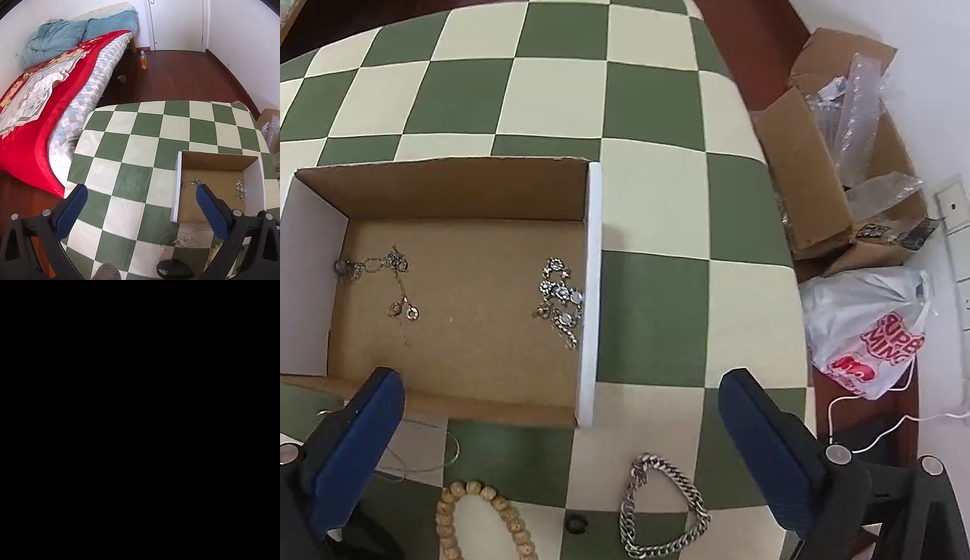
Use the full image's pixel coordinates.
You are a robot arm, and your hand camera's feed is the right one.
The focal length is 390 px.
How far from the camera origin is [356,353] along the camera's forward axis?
0.20 metres

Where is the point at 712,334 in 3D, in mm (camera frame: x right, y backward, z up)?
(53, -226, -33)

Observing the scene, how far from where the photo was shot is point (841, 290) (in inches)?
23.21

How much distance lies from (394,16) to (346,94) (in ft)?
2.96

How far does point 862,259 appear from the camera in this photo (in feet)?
1.84

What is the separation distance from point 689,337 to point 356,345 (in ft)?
0.67

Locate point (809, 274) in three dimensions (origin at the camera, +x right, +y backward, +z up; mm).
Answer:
(361, -692, 6)

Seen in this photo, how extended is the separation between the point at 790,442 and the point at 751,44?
108.0cm

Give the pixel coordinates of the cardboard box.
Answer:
(438, 167)

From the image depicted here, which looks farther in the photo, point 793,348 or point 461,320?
point 793,348

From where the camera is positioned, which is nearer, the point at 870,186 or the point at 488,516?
the point at 488,516

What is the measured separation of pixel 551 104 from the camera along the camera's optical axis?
0.25 metres

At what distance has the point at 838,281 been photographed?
600mm

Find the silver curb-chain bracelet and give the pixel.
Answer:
[663, 507]

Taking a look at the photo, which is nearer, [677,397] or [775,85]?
[677,397]

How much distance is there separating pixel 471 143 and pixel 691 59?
18.6cm

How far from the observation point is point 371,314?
0.661 ft

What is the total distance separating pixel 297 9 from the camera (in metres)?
0.35

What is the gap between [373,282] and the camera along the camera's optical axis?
0.21m
